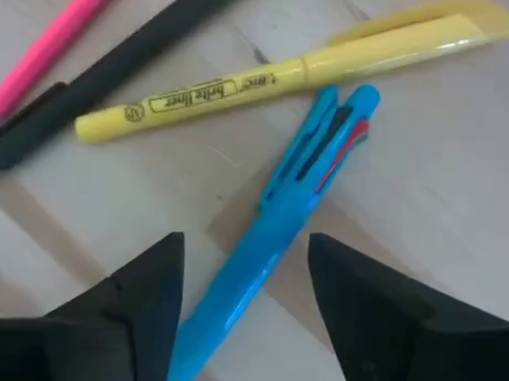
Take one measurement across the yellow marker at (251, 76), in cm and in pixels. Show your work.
Physical size ≈ 13.8 cm
Endpoints: (75, 123), (506, 10)
Apparent size = sqrt((506 - 75)^2 + (123 - 10)^2) = 446 px
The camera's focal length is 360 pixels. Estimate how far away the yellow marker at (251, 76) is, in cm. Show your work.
Depth = focal length * physical size / apparent size = 360 * 13.8 / 446 = 11.1 cm
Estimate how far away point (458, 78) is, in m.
0.116
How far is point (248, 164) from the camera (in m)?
0.121
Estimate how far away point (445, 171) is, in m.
0.118
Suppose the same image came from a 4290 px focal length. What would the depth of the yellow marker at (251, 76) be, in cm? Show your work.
Depth = focal length * physical size / apparent size = 4290 * 13.8 / 446 = 132.7 cm
